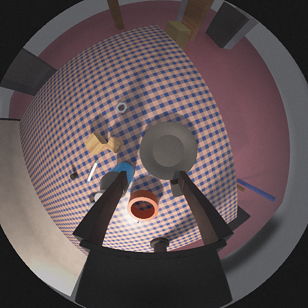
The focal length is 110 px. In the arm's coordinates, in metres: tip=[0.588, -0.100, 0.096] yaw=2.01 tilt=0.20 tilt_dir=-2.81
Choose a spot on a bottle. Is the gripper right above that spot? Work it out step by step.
Bottle: pixel (113, 175)
Going straight down, the gripper lands at: (151, 158)
Offset right in the picture ≈ -0.077 m
Offset up in the picture ≈ -0.013 m
Picture right, in the arm's axes = (cos(yaw), sin(yaw)) = (cos(2.01), sin(2.01)) = (-0.425, 0.905)
Picture up, in the arm's axes = (-sin(yaw), cos(yaw)) = (-0.905, -0.425)
Move = offset right × picture right + offset up × picture up = -0.077 × (-0.425, 0.905) + (-0.013) × (-0.905, -0.425) = (0.044, -0.064) m
New position = tip + move = (0.588, -0.100) + (0.044, -0.064) = (0.632, -0.164) m
Length of the move = √(0.044² + (-0.064)²) = 0.078 m
Lined up (within 0.02 m)? 0.078 ≥ 0.02, so no
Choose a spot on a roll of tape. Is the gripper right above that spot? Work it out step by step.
Roll of tape: pixel (143, 213)
Going straight down, the gripper lands at: (151, 158)
Offset right in the picture ≈ -0.031 m
Offset up in the picture ≈ -0.194 m
Picture right, in the arm's axes = (cos(yaw), sin(yaw)) = (cos(2.01), sin(2.01)) = (-0.425, 0.905)
Picture up, in the arm's axes = (-sin(yaw), cos(yaw)) = (-0.905, -0.425)
Move = offset right × picture right + offset up × picture up = -0.031 × (-0.425, 0.905) + (-0.194) × (-0.905, -0.425) = (0.189, 0.054) m
New position = tip + move = (0.588, -0.100) + (0.189, 0.054) = (0.777, -0.046) m
Length of the move = √(0.189² + 0.054²) = 0.197 m
Lined up (within 0.02 m)? 0.197 ≥ 0.02, so no
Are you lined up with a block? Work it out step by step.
Block: pixel (175, 188)
Going straight down, the gripper lands at: (151, 158)
Offset right in the picture ≈ 0.070 m
Offset up in the picture ≈ -0.085 m
Picture right, in the arm's axes = (cos(yaw), sin(yaw)) = (cos(2.01), sin(2.01)) = (-0.425, 0.905)
Picture up, in the arm's axes = (-sin(yaw), cos(yaw)) = (-0.905, -0.425)
Move = offset right × picture right + offset up × picture up = 0.070 × (-0.425, 0.905) + (-0.085) × (-0.905, -0.425) = (0.047, 0.099) m
New position = tip + move = (0.588, -0.100) + (0.047, 0.099) = (0.635, -0.001) m
Length of the move = √(0.047² + 0.099²) = 0.110 m
Lined up (within 0.02 m)? 0.110 ≥ 0.02, so no
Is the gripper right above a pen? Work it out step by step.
Pen: pixel (92, 172)
Going straight down, the gripper lands at: (151, 158)
Offset right in the picture ≈ -0.202 m
Offset up in the picture ≈ -0.047 m
Picture right, in the arm's axes = (cos(yaw), sin(yaw)) = (cos(2.01), sin(2.01)) = (-0.425, 0.905)
Picture up, in the arm's axes = (-sin(yaw), cos(yaw)) = (-0.905, -0.425)
Move = offset right × picture right + offset up × picture up = -0.202 × (-0.425, 0.905) + (-0.047) × (-0.905, -0.425) = (0.128, -0.163) m
New position = tip + move = (0.588, -0.100) + (0.128, -0.163) = (0.716, -0.263) m
Length of the move = √(0.128² + (-0.163)²) = 0.207 m
Lined up (within 0.02 m)? 0.207 ≥ 0.02, so no
